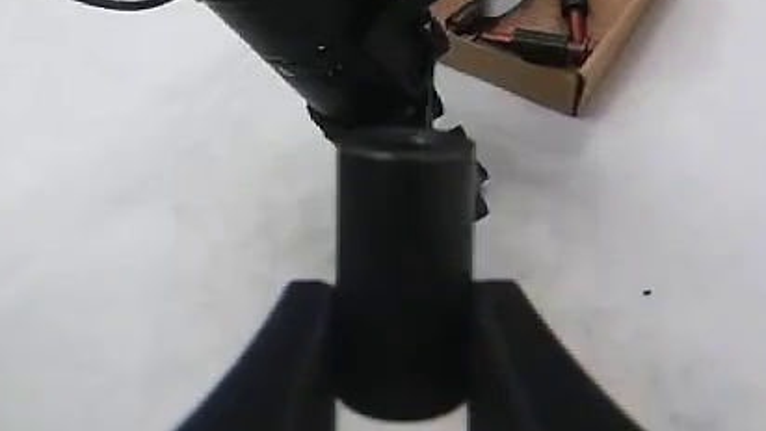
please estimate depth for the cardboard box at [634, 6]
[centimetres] Around 54.0 cm
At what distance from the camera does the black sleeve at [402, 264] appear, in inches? Around 4.4 in
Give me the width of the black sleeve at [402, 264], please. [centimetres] Around 1.7 cm
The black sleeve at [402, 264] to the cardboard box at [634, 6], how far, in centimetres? Around 45.5 cm
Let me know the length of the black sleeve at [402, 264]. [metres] Around 0.036 m
